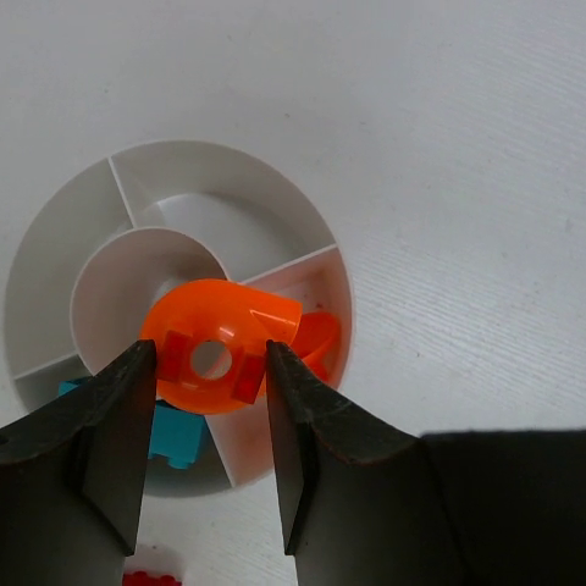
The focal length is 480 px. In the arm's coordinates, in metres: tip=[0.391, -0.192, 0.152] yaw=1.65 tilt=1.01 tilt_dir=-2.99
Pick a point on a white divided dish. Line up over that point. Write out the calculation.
White divided dish: at (160, 216)
Where the gripper would land: (211, 351)
Offset right in the image ≈ -0.042 m
Offset up in the image ≈ 0.074 m
Image right, in the arm's axes = (cos(yaw), sin(yaw)) = (cos(1.65), sin(1.65)) = (-0.079, 0.997)
Image up, in the arm's axes = (-sin(yaw), cos(yaw)) = (-0.997, -0.079)
Move = offset right × image right + offset up × image up = -0.042 × (-0.079, 0.997) + 0.074 × (-0.997, -0.079) = (-0.070, -0.048) m
Goal = tip + move = (0.391, -0.192) + (-0.070, -0.048) = (0.321, -0.240) m
Length of the move = √((-0.070)² + (-0.048)²) = 0.085 m
Lined up to begin with (within 0.02 m)? 0.085 ≥ 0.02, so no
